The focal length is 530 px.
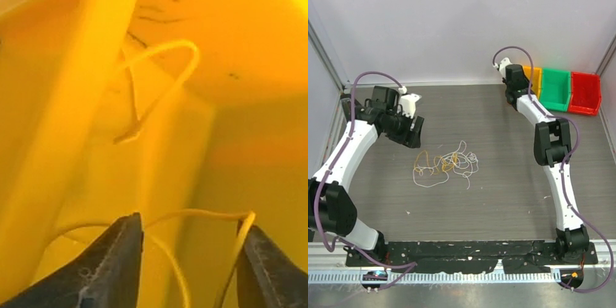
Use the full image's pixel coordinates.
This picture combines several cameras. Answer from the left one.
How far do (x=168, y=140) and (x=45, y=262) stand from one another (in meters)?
0.072

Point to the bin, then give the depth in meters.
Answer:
(250, 134), 0.216 meters

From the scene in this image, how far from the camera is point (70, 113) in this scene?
0.342 ft

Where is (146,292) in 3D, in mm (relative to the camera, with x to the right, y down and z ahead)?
(-3, 54, 206)

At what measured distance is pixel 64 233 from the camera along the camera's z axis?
0.187 meters

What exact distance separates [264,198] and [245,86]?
0.046 m

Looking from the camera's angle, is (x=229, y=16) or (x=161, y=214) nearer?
(x=229, y=16)

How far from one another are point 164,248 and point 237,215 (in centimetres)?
3.2

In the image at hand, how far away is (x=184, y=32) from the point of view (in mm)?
191

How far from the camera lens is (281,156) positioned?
0.656 feet

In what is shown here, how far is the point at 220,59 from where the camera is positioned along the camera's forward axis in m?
0.199

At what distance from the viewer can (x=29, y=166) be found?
99 mm

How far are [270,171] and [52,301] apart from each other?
130mm

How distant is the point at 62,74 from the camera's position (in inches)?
4.12

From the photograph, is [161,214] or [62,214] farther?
[161,214]

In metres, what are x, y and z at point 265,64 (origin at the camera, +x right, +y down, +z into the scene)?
(0.041, -0.033, 0.193)

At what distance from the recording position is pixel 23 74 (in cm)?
14.7
